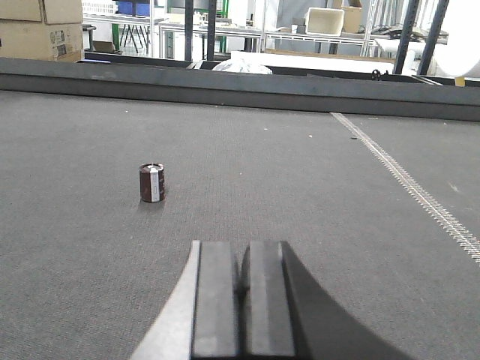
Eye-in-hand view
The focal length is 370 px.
Suppose two grippers wait at opposite side edges of the image. Which one, right or left, has the longer reach to the cylindrical capacitor at (152, 180)? Right
If the camera rolled a half turn around its lens axis, which side of the image would the cylindrical capacitor at (152, 180) be on, left or right? Right
